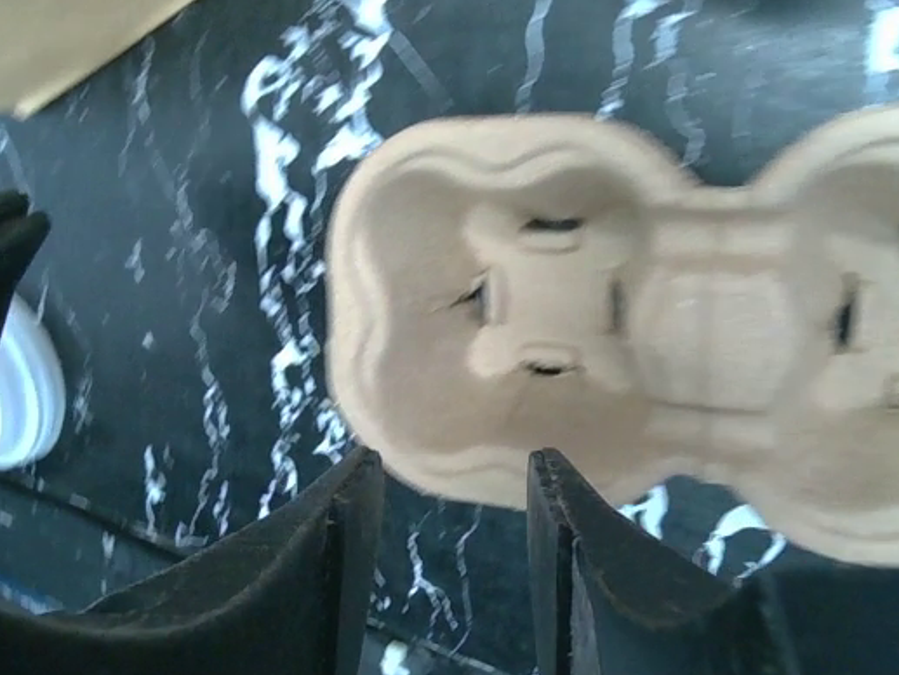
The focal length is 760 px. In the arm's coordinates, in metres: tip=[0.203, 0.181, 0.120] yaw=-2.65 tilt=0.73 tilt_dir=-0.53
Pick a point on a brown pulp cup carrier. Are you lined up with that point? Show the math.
Brown pulp cup carrier: pixel (894, 338)
Going straight down, the gripper lands at: (593, 352)
Gap right in the image ≈ 0.083 m
Gap up in the image ≈ 0.012 m
Image right, in the arm's axes = (cos(yaw), sin(yaw)) = (cos(-2.65), sin(-2.65)) = (-0.882, -0.472)
Image up, in the arm's axes = (-sin(yaw), cos(yaw)) = (0.472, -0.882)
Move = gap right · image right + gap up · image up = 0.083 · (-0.882, -0.472) + 0.012 · (0.472, -0.882) = (-0.068, -0.050) m
New position = tip + move = (0.203, 0.181) + (-0.068, -0.050) = (0.135, 0.131) m
Distance to move = √((-0.068)² + (-0.050)²) = 0.084 m
Lined up (within 0.02 m)? 0.084 ≥ 0.02, so no
